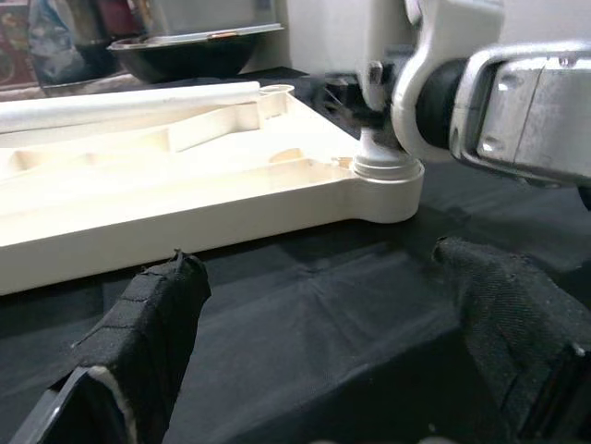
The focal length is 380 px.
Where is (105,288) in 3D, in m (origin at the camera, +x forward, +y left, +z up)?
(0.236, 0.122, -0.040)

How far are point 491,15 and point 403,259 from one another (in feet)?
0.457

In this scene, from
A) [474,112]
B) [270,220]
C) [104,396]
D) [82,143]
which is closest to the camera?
[104,396]

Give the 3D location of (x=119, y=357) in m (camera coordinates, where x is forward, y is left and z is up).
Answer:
(0.061, 0.029, -0.022)

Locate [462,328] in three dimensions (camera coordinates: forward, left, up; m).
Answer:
(0.092, -0.039, -0.026)

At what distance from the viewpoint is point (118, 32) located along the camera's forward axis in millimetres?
1088

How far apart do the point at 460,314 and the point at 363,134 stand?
0.202 meters

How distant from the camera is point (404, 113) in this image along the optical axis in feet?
0.663

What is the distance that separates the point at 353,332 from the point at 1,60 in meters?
1.197

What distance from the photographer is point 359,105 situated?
0.800 feet

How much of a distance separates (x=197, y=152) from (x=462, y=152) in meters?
0.325

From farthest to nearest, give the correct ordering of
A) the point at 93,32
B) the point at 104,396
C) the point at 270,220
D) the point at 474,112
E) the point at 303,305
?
the point at 93,32 > the point at 270,220 > the point at 303,305 > the point at 474,112 > the point at 104,396

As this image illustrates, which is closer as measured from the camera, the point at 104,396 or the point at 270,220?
the point at 104,396

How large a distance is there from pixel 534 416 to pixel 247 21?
3.030 feet

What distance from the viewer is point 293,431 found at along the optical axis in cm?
15.0

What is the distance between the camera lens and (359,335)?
0.187 meters

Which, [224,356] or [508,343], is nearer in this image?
[508,343]

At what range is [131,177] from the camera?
0.359 meters

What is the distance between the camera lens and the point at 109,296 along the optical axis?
0.228 metres

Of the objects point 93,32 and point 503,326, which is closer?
point 503,326

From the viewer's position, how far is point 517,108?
0.469 ft

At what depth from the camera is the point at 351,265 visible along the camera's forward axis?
0.236 meters

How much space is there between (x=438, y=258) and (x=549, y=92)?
78mm
